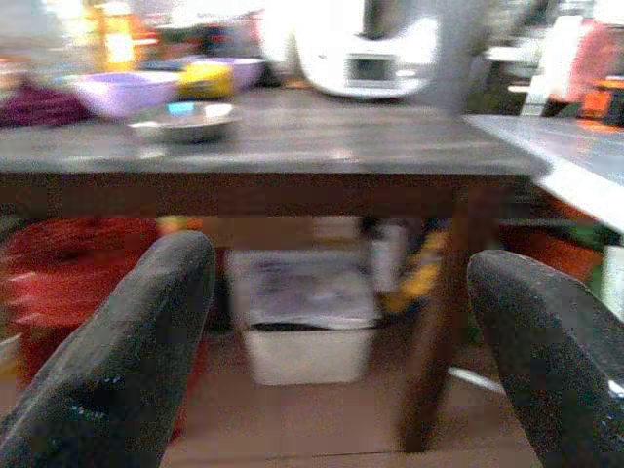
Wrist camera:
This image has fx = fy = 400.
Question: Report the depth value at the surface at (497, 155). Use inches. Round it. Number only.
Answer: 21

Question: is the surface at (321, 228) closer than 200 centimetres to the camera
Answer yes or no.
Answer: yes

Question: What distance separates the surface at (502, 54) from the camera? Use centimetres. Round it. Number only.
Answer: 86

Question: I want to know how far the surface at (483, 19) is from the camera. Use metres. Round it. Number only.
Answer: 0.94

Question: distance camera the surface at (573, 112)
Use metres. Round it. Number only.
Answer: 0.79

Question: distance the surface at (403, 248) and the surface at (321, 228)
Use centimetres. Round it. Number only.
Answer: 22

